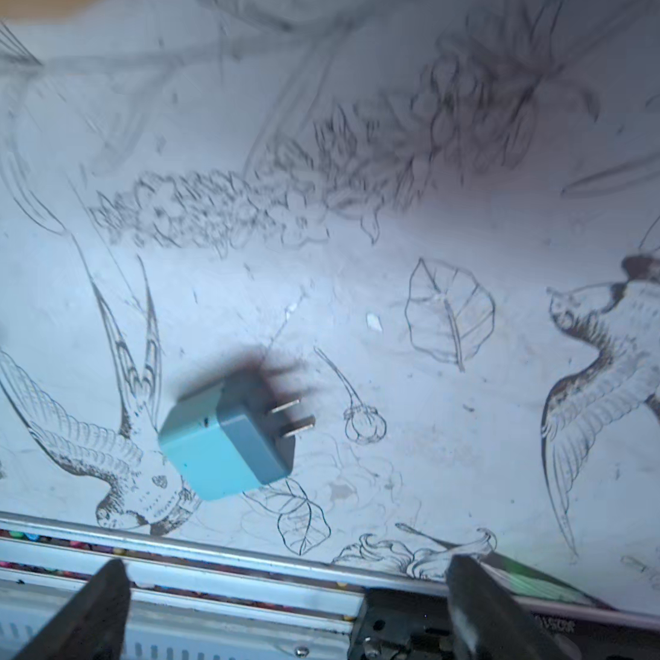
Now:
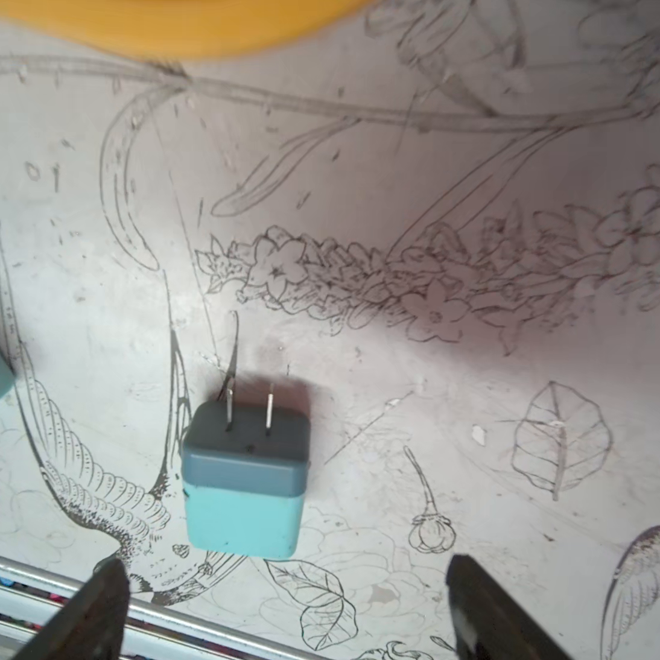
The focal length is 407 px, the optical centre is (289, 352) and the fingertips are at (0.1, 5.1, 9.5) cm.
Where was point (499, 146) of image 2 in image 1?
[304, 54]
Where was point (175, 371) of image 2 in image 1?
[106, 320]
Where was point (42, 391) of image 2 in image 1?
[9, 359]
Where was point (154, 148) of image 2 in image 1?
[32, 129]
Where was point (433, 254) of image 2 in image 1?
[281, 165]
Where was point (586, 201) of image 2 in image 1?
[394, 84]
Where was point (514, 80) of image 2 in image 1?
out of view
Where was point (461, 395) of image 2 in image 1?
[347, 288]
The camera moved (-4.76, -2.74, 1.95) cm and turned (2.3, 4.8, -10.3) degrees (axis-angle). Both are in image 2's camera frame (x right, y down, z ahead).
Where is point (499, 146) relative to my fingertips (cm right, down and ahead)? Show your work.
Same point in image 1: (304, 54)
Lens distortion: small
Corrected for the turn = (304, 54) rotated by (-2.3, -4.8, 10.3) degrees = (320, 84)
Shift in x = 320 − 499 = -179 px
Pixels from centre = 320 − 289 = 31 px
Depth = (focal length × move right − pixels from centre × move ahead) / shift = (407 × (-4.76) − 31 × 1.95) / (-179) = (-1937.32 − 60.45) / (-179) = -1997.77 / (-179) = 11.2 cm
Right of the camera ≈ 5.8 cm
Down from the camera ≈ -5.3 cm
From the fingertips = (right, down, depth) − fingertips = (5.8, -5.3, 11.2) − (0.1, 5.1, 9.5) = (5.7, -10.4, 1.7) cm
Would the fingertips close on that exact spot? no
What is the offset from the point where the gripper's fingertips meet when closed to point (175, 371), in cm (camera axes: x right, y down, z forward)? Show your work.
Same point in image 1: (106, 320)
Lens distortion: small
Corrected for the turn = (106, 320) rotated by (-2.3, -4.8, 10.3) degrees = (72, 299)
Shift in x = 72 − 175 = -103 px
Pixels from centre = 72 − 289 = -217 px
Depth = (focal length × move right − pixels from centre × move ahead) / shift = (407 × (-4.76) − (-217) × 1.95) / (-103) = (-1937.32 − (-423.15)) / (-103) = -1514.17 / (-103) = 14.7 cm
Right of the camera = (x − centre x) × depth / focal length = (175 − 289) × 14.7 / 407 = -4.1 cm
Down from the camera = (y − centre y) × depth / focal length = (371 − 352) × 14.7 / 407 = 0.7 cm
From the fingertips = (right, down, depth) − fingertips = (-4.1, 0.7, 14.7) − (0.1, 5.1, 9.5) = (-4.2, -4.4, 5.2) cm
Would the fingertips close on that exact spot? no
